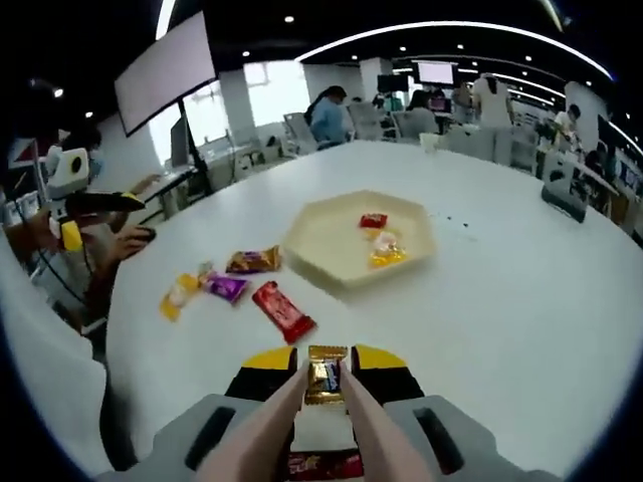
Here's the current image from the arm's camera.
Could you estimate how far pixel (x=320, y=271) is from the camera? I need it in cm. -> around 19.8cm
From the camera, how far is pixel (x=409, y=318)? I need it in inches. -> around 6.2in
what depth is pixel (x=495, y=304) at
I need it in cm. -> around 15.8cm
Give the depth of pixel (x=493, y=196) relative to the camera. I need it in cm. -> around 34.3cm
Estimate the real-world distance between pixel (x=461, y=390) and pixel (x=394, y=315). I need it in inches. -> around 3.4in
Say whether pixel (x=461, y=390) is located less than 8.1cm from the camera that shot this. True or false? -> false
